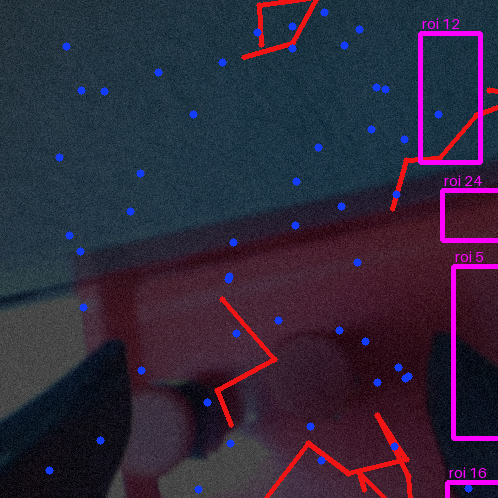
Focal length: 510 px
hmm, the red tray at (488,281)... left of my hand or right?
right
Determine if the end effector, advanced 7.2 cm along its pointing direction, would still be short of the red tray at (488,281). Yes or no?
Yes.
